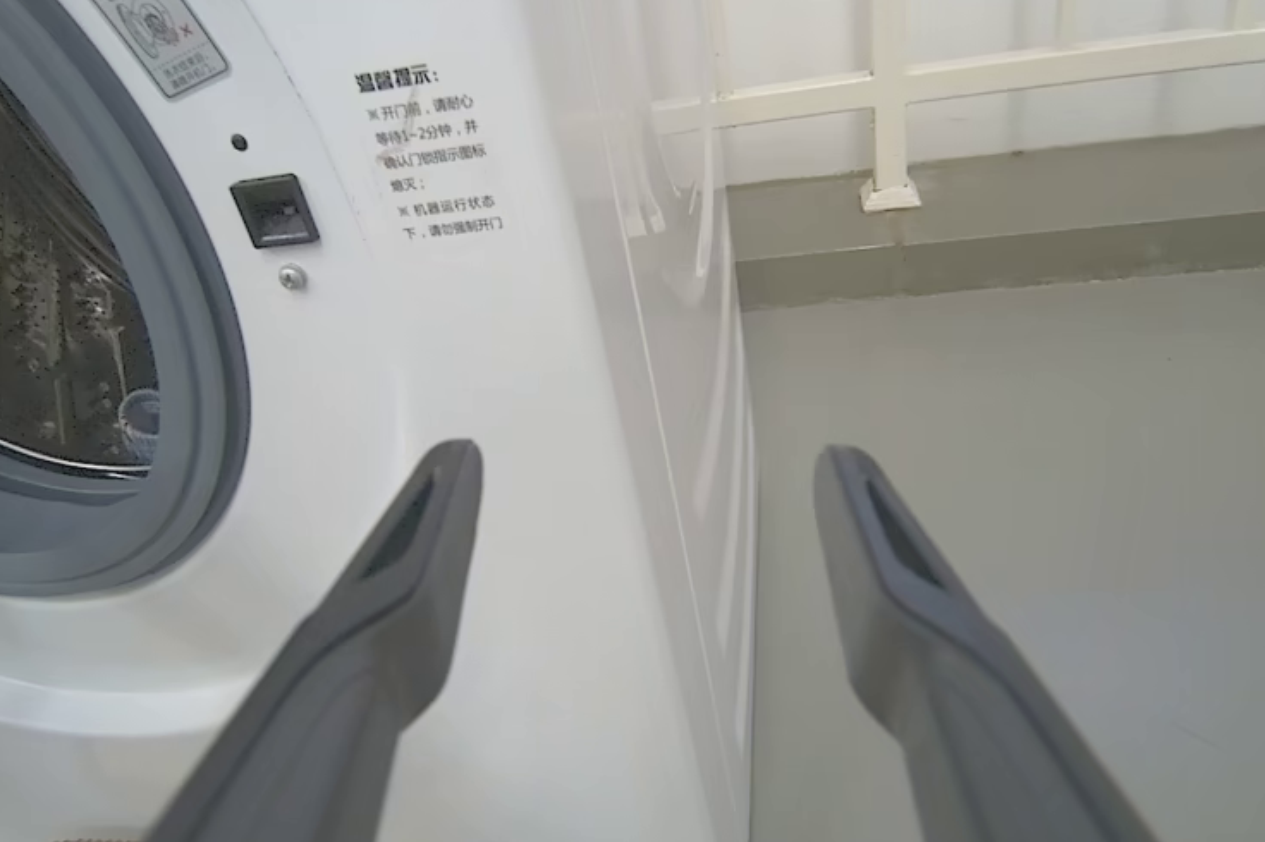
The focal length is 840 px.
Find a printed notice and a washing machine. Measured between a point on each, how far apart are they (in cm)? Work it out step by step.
Printed notice: pixel (435, 169), depth ≈ 21.5 cm
Washing machine: pixel (114, 43), depth ≈ 22.9 cm
Gap in the image plane ≈ 10.0 cm
Depth gap = 22.9 - 21.5 = 1.4 cm
Straight-line distance = √(gap in the image plane² + depth gap²) = √(10.0² + 1.4²) = 10.1 cm
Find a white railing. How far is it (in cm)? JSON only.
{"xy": [770, 100], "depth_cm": 95.4}
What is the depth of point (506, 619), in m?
0.31
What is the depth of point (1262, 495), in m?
0.66
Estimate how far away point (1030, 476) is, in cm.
72.5
